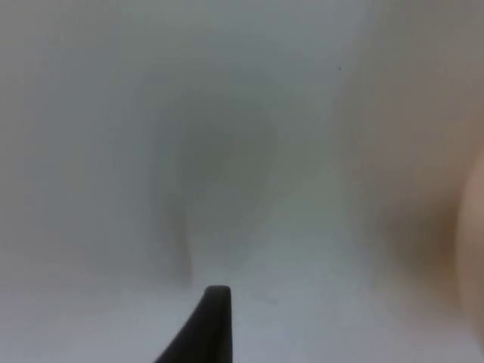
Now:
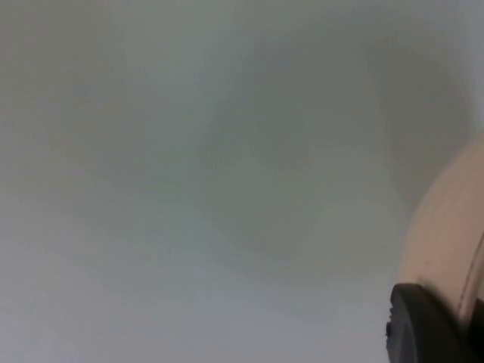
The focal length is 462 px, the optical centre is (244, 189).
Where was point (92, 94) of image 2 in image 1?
out of view
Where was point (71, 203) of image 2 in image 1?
out of view
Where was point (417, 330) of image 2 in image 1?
on the gripper
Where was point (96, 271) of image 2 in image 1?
out of view
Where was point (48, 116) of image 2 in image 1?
out of view
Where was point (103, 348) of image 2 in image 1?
out of view
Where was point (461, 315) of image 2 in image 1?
on the gripper
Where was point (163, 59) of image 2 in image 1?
out of view
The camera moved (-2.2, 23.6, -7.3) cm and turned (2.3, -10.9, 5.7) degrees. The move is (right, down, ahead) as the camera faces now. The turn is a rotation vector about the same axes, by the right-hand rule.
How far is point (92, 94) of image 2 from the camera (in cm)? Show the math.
Same point in image 1: out of view, so can't triangulate
Depth ≈ 21.6 cm
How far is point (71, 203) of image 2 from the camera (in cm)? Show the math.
Same point in image 1: out of view, so can't triangulate
Depth ≈ 22.0 cm
